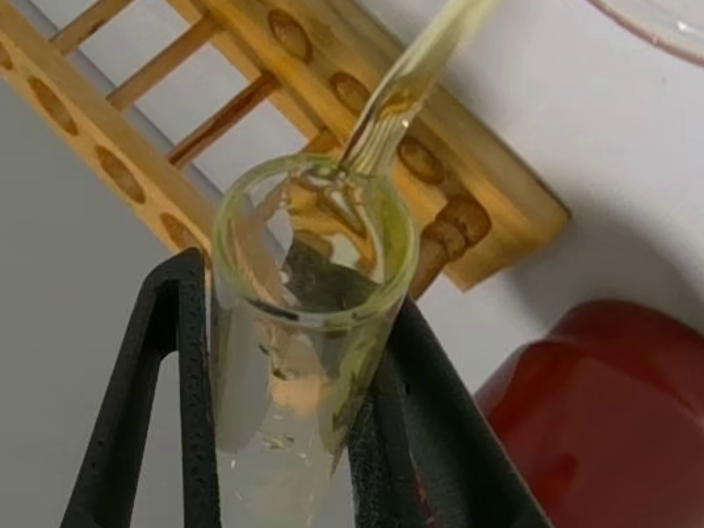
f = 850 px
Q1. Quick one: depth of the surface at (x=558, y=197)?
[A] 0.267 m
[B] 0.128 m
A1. [A] 0.267 m

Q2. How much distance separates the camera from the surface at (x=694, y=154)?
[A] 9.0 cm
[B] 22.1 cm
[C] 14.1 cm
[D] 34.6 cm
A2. [B] 22.1 cm

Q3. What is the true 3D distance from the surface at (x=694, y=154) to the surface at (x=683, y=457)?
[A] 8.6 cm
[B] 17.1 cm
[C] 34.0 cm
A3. [A] 8.6 cm

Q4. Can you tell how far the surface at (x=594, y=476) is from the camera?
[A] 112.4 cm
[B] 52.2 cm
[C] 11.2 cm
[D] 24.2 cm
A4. [D] 24.2 cm

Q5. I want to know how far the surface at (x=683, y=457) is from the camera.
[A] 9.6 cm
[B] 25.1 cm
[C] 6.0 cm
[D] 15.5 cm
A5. [B] 25.1 cm

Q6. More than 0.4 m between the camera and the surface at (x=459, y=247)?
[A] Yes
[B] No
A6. [B] No

